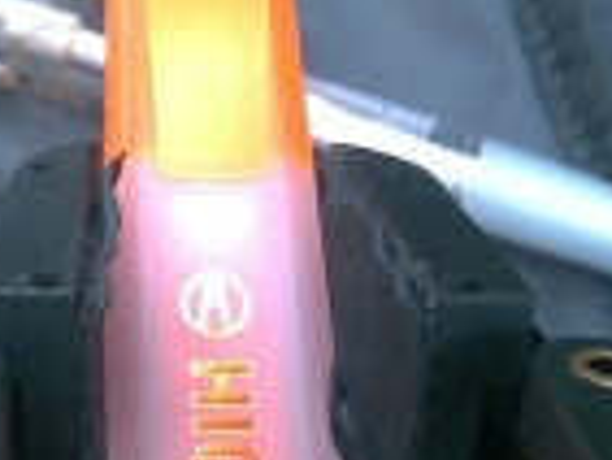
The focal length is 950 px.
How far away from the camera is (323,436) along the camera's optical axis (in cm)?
9.5

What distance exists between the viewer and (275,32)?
0.380 feet

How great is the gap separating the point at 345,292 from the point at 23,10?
6.8 cm

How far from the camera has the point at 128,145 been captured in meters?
0.10

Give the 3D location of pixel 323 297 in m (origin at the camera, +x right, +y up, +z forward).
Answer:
(0.001, -0.007, 0.102)

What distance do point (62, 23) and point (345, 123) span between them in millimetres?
45

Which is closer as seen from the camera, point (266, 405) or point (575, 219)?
point (266, 405)

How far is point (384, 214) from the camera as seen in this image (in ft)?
0.30

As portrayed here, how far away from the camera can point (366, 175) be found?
10.1cm

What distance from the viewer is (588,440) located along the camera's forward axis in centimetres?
7.0

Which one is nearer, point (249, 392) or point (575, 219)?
point (249, 392)

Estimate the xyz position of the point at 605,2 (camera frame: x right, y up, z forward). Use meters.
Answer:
(0.045, 0.035, 0.153)

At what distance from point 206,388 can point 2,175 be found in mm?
58

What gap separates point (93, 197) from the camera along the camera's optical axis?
0.10 m

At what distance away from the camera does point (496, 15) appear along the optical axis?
0.15 m

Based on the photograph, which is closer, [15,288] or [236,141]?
[15,288]

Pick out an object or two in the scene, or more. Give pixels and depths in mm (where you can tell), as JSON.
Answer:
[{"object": "orange highlighter", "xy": [206, 154], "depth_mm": 105}, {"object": "clear pen", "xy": [540, 210]}]
